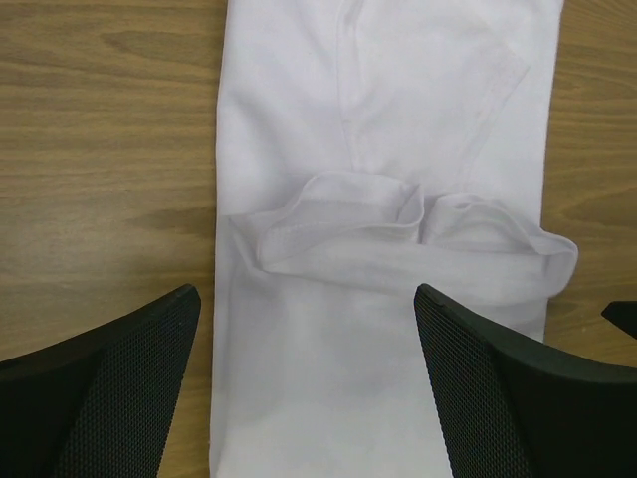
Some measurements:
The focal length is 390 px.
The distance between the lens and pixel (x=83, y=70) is 19 cm.
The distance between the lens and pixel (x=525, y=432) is 7 cm.
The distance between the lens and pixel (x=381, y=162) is 24 cm.
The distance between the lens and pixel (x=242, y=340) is 22 cm.
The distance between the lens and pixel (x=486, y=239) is 26 cm.
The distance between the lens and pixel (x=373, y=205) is 23 cm.
